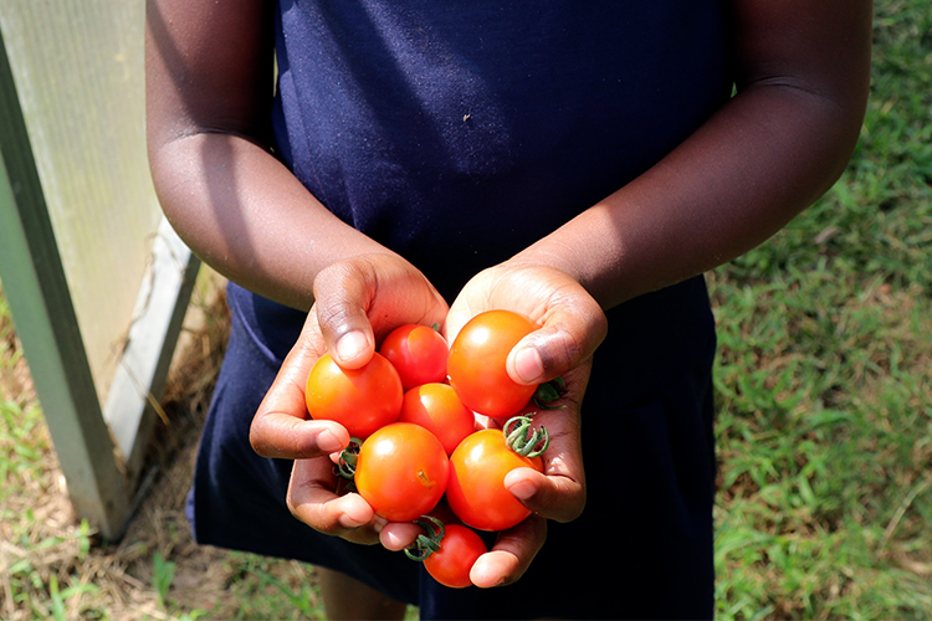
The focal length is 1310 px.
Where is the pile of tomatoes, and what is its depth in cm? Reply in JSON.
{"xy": [435, 432], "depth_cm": 58.2}
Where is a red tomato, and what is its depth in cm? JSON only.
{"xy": [488, 363], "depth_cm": 54.9}
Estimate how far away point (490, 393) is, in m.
0.56
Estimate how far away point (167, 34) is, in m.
0.61
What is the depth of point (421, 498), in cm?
54.8
